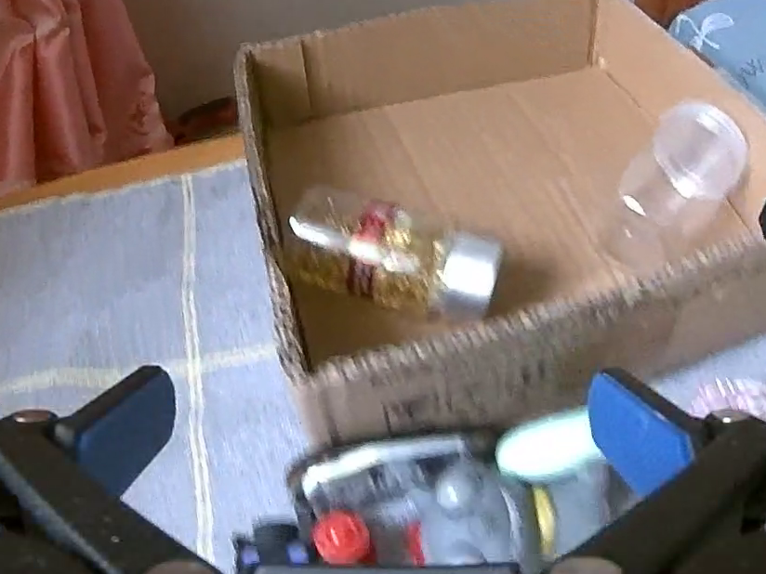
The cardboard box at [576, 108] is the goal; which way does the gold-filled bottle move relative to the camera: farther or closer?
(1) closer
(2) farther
2
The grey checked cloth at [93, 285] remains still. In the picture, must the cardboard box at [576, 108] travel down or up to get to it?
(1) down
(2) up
1
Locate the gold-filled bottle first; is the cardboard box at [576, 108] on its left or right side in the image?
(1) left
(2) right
2
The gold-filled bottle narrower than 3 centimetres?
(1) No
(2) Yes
1
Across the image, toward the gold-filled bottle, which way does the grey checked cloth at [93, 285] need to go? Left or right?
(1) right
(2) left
1
